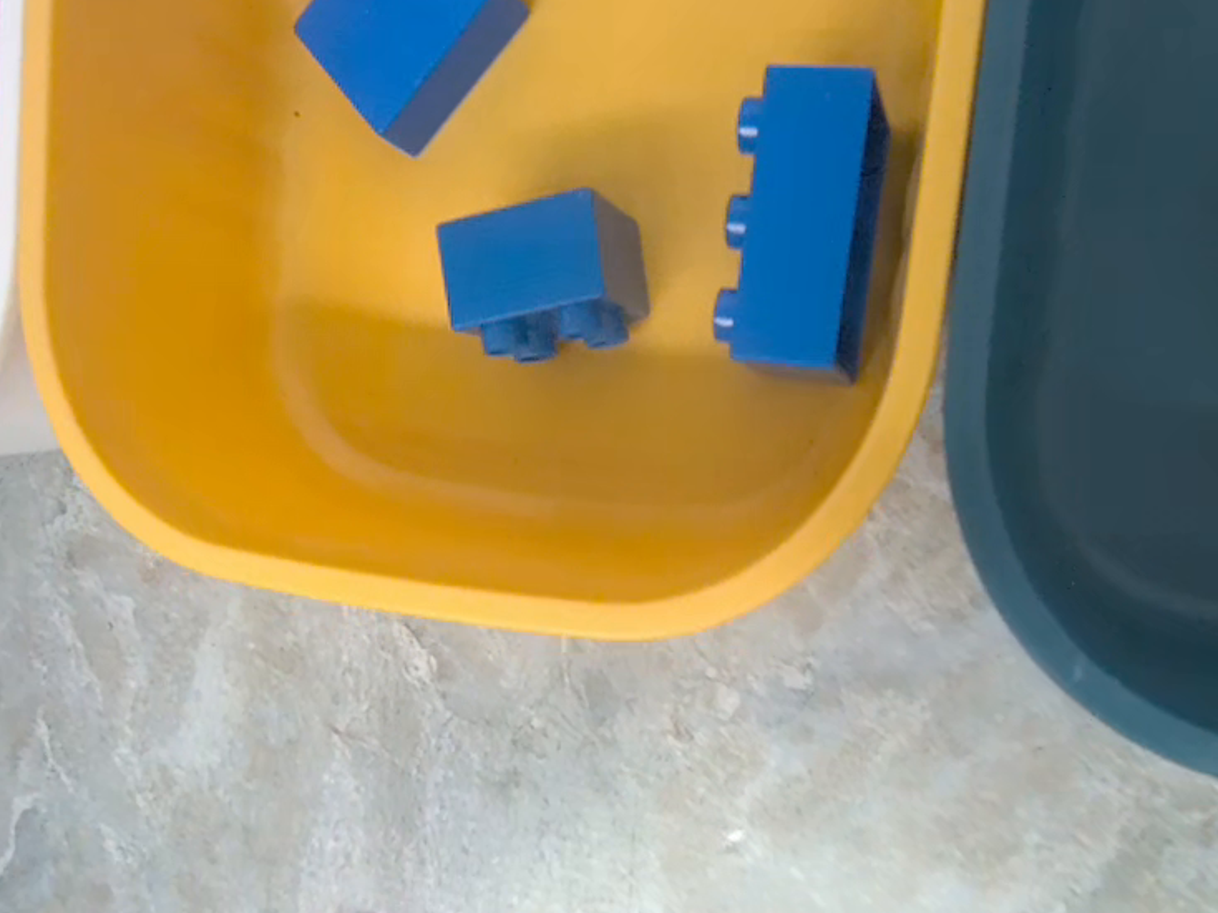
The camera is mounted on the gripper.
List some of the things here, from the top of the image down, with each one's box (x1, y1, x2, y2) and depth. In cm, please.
- blue toy brick: [714, 66, 888, 380]; 19.5 cm
- blue toy brick: [438, 189, 649, 362]; 20.9 cm

